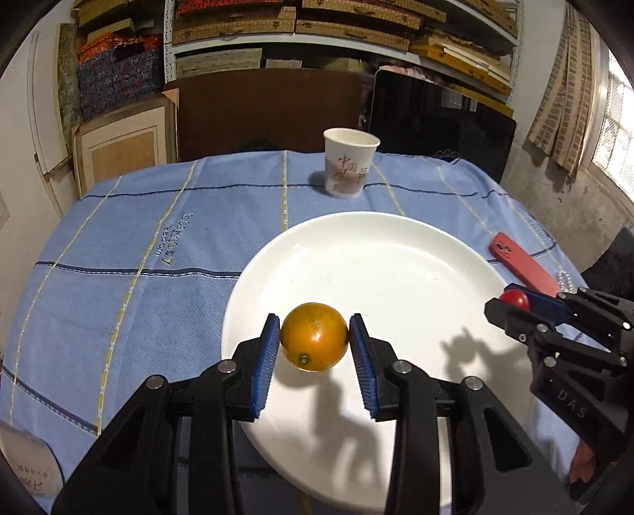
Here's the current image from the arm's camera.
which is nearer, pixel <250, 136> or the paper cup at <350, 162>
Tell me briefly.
Looks like the paper cup at <350, 162>.
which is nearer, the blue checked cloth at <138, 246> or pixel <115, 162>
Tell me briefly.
Looks like the blue checked cloth at <138, 246>.
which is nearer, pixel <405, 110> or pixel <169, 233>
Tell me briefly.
Looks like pixel <169, 233>.
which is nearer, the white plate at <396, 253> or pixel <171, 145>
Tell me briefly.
Looks like the white plate at <396, 253>.
